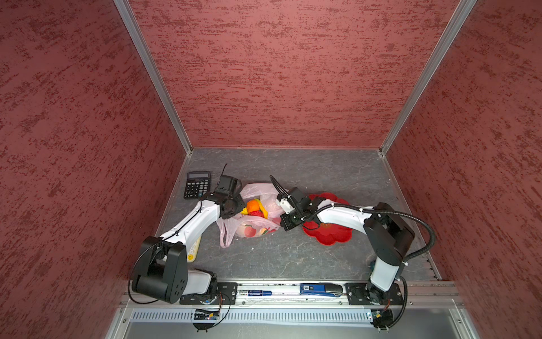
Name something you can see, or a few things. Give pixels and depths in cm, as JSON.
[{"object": "black calculator", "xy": [198, 184], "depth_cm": 104.2}, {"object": "perforated metal front rail", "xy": [227, 315], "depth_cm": 71.5}]
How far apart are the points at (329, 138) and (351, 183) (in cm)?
30.1
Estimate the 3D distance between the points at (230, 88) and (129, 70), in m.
0.39
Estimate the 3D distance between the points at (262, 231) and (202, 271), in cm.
30.4
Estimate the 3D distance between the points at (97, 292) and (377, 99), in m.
1.35
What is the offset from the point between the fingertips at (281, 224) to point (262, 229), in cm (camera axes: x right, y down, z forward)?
-8.3, 1.6, -1.8
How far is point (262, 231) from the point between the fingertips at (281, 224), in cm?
8.9
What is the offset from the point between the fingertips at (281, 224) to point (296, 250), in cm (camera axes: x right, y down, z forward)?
6.5, 10.1, -3.6
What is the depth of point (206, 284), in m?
0.63
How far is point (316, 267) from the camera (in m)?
0.82
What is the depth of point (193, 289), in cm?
57.2
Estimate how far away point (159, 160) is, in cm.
97.6
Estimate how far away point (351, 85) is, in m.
0.96
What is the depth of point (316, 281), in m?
0.80
